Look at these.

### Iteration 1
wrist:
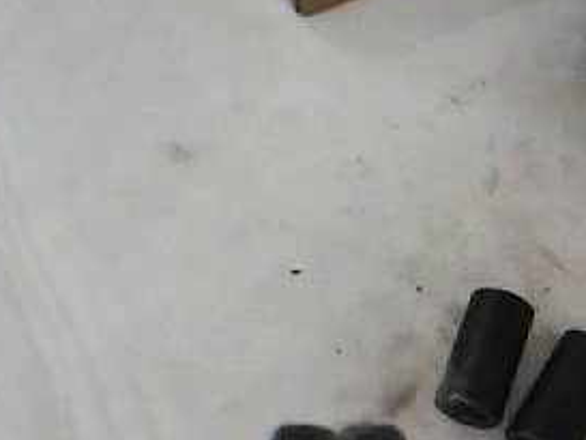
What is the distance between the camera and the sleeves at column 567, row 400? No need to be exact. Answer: 27 cm
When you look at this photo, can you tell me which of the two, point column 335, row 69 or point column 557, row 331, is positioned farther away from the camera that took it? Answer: point column 335, row 69
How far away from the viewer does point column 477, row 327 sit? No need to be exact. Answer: 28 cm
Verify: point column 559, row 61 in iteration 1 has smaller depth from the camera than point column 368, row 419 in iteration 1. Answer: nope

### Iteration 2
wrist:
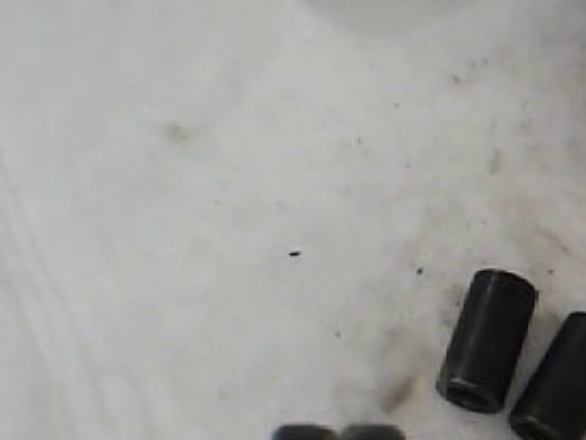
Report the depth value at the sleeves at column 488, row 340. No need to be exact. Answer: 27 cm
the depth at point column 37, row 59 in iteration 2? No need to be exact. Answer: 33 cm
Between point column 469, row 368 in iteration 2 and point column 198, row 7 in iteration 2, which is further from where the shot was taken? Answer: point column 198, row 7 in iteration 2

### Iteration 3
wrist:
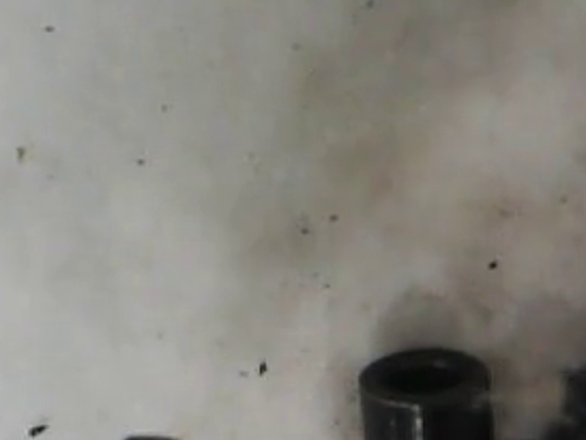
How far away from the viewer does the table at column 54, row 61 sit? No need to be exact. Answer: 15 cm
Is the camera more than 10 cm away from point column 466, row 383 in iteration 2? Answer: yep
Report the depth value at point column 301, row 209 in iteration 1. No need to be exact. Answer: 31 cm
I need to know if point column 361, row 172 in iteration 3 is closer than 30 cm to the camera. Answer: yep
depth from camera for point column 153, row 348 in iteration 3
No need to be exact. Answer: 16 cm
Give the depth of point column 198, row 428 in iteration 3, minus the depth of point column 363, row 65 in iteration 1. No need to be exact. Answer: -18 cm
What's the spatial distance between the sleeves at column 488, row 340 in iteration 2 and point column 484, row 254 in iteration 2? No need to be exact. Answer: 3 cm
